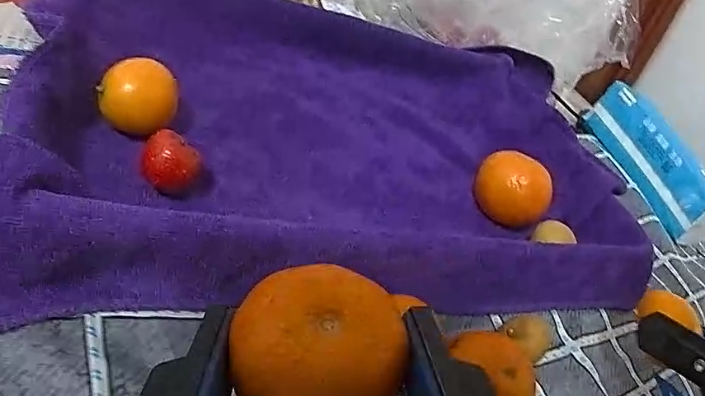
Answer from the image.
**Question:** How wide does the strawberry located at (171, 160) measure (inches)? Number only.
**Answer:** 1.0

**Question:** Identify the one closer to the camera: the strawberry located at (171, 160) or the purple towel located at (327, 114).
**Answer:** strawberry

